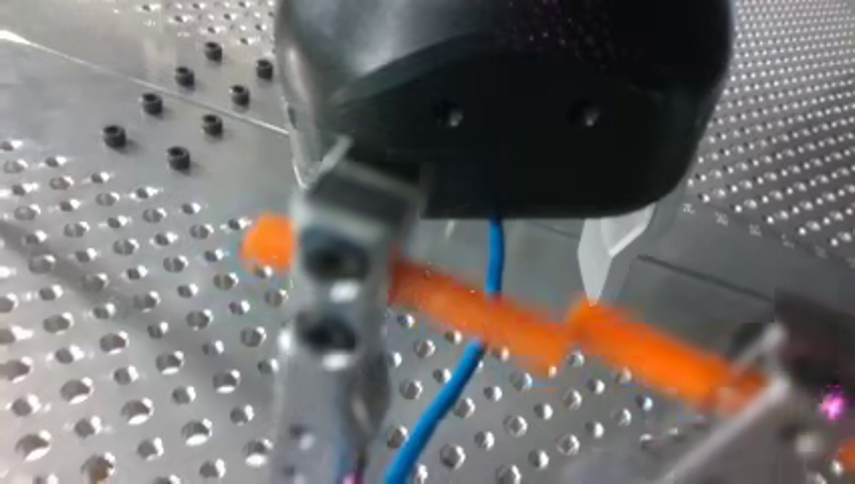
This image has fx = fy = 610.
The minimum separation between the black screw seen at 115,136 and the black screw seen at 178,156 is 2.0 centimetres.
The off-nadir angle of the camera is 47 deg.
